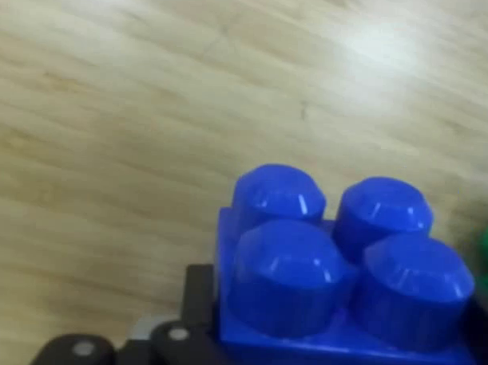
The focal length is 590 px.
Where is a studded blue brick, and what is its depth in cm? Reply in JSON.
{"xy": [291, 278], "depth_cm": 12.9}
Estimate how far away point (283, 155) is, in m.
0.233
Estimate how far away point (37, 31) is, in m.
0.202
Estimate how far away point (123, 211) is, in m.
0.210
